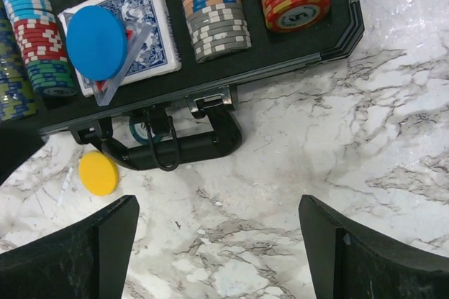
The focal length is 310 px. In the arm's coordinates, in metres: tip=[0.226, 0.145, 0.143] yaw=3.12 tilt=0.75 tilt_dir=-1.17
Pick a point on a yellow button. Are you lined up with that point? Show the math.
Yellow button: pixel (98, 171)
Going straight down, the gripper lands at: (280, 155)
Error right in the image ≈ -0.196 m
Error up in the image ≈ -0.027 m
Image right, in the arm's axes = (cos(yaw), sin(yaw)) = (cos(3.12), sin(3.12)) = (-1.000, 0.022)
Image up, in the arm's axes = (-sin(yaw), cos(yaw)) = (-0.022, -1.000)
Move = error right * image right + error up * image up = -0.196 * (-1.000, 0.022) + (-0.027) * (-0.022, -1.000) = (0.197, 0.023) m
New position = tip + move = (0.226, 0.145) + (0.197, 0.023) = (0.423, 0.168) m
Length of the move = sqrt(0.197^2 + 0.023^2) = 0.198 m
Lined up (within 0.02 m)? 0.198 >= 0.02, so no
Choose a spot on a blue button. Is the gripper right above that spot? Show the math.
Blue button: pixel (96, 38)
Going straight down, the gripper lands at: (280, 155)
Error right in the image ≈ -0.113 m
Error up in the image ≈ 0.091 m
Image right, in the arm's axes = (cos(yaw), sin(yaw)) = (cos(3.12), sin(3.12)) = (-1.000, 0.022)
Image up, in the arm's axes = (-sin(yaw), cos(yaw)) = (-0.022, -1.000)
Move = error right * image right + error up * image up = -0.113 * (-1.000, 0.022) + 0.091 * (-0.022, -1.000) = (0.111, -0.093) m
New position = tip + move = (0.226, 0.145) + (0.111, -0.093) = (0.337, 0.052) m
Length of the move = sqrt(0.111^2 + (-0.093)^2) = 0.145 m
Lined up (within 0.02 m)? 0.145 >= 0.02, so no
